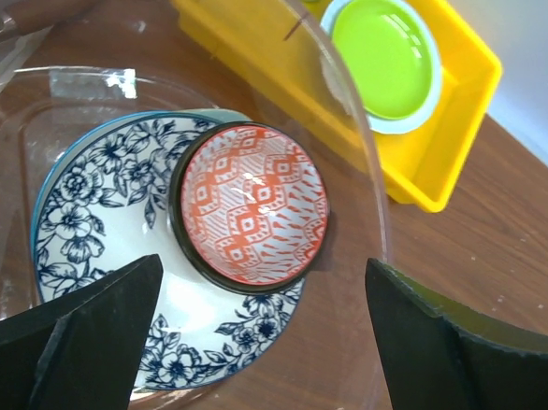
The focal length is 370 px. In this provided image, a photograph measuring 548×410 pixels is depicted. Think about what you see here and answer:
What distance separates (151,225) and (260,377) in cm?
21.0

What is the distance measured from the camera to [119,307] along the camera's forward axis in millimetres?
108

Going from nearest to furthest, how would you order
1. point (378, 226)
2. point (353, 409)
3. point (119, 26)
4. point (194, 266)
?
point (194, 266)
point (378, 226)
point (119, 26)
point (353, 409)

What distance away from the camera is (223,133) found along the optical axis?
261 mm

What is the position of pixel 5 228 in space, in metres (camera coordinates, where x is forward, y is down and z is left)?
(0.316, 0.020, 0.232)

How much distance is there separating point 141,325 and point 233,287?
12.5cm

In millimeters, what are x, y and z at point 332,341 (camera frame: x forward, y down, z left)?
(424, 160, -68)

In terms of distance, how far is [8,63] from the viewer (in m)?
0.325

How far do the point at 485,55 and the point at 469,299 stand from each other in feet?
1.101

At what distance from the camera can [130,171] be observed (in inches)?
11.54

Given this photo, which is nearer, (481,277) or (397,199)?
(397,199)

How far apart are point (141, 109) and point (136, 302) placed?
28.8 centimetres

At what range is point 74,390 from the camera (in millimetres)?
85

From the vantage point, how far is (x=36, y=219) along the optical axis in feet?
0.823

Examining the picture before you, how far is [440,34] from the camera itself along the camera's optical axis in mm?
476

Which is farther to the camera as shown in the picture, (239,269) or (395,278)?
(239,269)

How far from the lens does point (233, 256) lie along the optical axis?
291 mm
